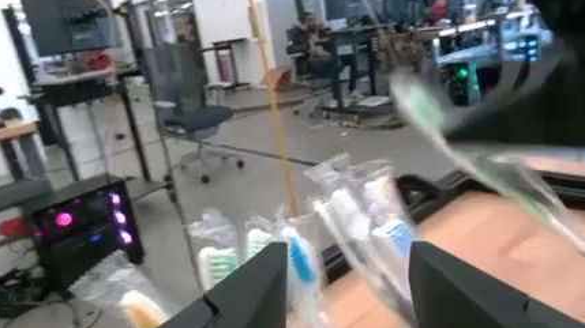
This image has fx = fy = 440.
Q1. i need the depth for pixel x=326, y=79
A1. 497.6 centimetres.

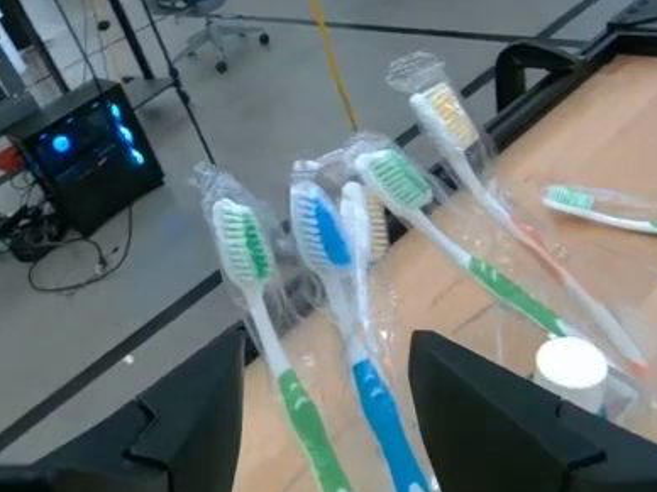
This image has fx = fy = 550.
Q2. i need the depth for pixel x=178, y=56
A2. 338.2 centimetres.

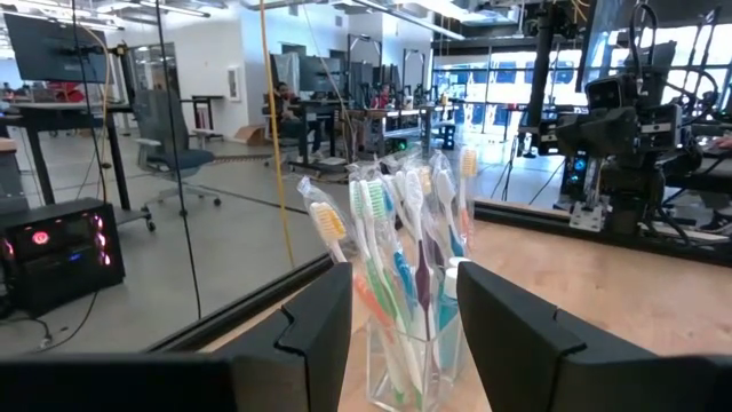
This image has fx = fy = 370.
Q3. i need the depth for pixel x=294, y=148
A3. 516.2 centimetres.

